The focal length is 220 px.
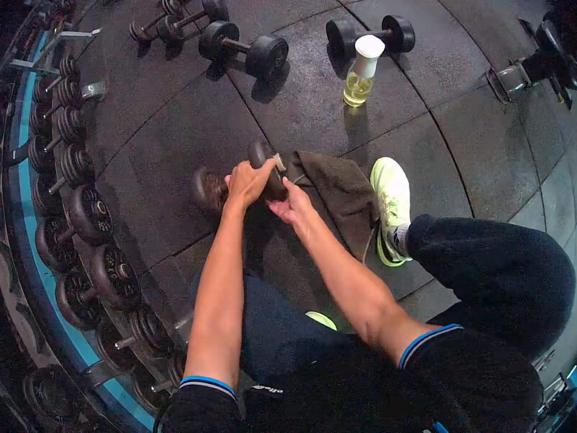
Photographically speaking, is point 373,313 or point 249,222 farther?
point 249,222

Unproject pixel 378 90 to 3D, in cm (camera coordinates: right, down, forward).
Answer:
(27.1, -38.1, 55.8)

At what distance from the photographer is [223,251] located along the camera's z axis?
14.93 inches

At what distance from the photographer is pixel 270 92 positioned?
23.73 inches

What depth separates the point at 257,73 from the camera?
59.8cm

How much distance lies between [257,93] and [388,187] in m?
0.467

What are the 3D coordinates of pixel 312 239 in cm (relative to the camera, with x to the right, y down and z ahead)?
(4.6, 4.3, 42.5)

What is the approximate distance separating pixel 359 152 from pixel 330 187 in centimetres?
13.3

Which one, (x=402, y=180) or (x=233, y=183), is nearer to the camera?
(x=233, y=183)

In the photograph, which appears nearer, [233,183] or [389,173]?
[233,183]

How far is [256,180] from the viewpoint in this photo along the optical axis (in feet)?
1.483

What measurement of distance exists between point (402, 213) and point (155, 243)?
702 millimetres

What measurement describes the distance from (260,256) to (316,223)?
0.296m

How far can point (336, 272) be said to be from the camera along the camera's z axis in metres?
0.364

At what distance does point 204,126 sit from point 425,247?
0.678 meters

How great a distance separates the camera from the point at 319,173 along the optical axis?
603 mm

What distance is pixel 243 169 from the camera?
474 mm

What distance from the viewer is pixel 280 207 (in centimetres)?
53.0

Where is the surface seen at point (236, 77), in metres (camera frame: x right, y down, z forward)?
(-0.169, -0.454, 0.608)

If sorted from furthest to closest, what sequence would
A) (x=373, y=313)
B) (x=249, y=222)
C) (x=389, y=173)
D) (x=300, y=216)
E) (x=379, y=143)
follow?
1. (x=249, y=222)
2. (x=379, y=143)
3. (x=389, y=173)
4. (x=300, y=216)
5. (x=373, y=313)

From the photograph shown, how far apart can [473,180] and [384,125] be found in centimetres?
37.0

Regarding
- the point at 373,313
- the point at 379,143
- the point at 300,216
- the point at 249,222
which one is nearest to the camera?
the point at 373,313

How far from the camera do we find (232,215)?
0.423 m
